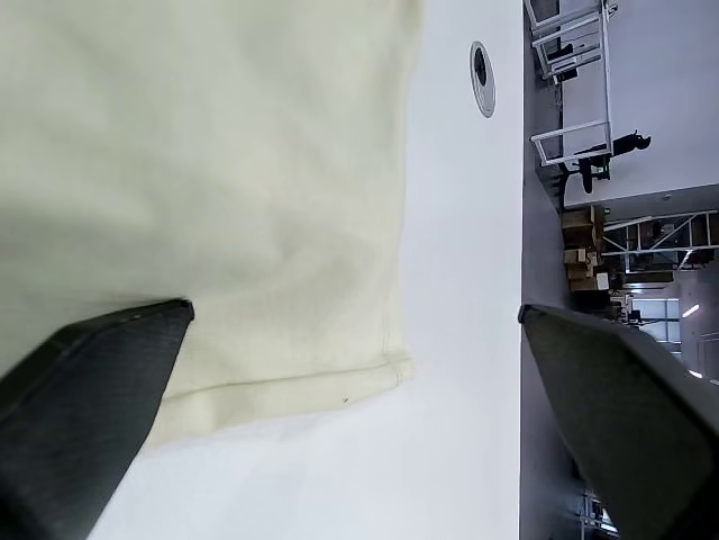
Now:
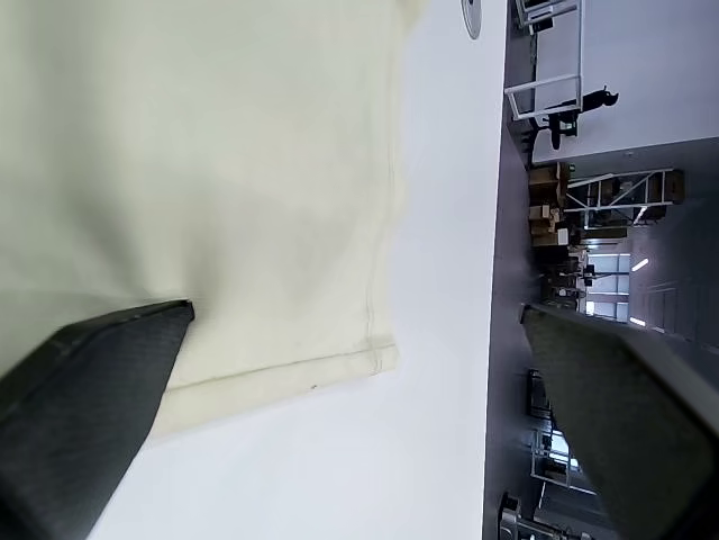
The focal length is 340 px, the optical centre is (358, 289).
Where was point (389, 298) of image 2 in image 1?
[393, 403]
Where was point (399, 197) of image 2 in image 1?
[405, 290]
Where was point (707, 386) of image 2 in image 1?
on the gripper
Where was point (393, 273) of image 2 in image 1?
[399, 374]
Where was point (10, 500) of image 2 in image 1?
on the gripper
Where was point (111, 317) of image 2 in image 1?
on the gripper
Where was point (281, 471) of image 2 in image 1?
out of view
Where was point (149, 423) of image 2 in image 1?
on the gripper
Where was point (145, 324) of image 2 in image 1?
on the gripper
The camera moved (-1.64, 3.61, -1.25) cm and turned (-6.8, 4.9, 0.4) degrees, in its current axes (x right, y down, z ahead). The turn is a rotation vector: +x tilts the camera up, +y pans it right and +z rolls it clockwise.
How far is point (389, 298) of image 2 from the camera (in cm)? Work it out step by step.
In image 1: (393, 403)
Lens distortion: small
With the camera's turn undone = (393, 403) rotated by (6.8, -4.9, -0.4) degrees = (364, 359)
Parallax in y = 359 - 298 = 61 px
Pixels from centre = 359 - 289 = 70 px
Depth = (focal length × move down - pixels from centre × move ahead) / parallax = (340 × 3.61 - 70 × (-1.25)) / 61 = (1227.4 - (-87.5)) / 61 = 1314.9 / 61 = 21.6 cm
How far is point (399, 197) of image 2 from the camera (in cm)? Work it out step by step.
In image 1: (405, 290)
Lens distortion: small
With the camera's turn undone = (405, 290) rotated by (6.8, -4.9, -0.4) degrees = (376, 249)
Parallax in y = 249 - 197 = 52 px
Pixels from centre = 249 - 289 = -40 px
Depth = (focal length × move down - pixels from centre × move ahead) / parallax = (340 × 3.61 - (-40) × (-1.25)) / 52 = (1227.4 - 50) / 52 = 1177.4 / 52 = 22.6 cm
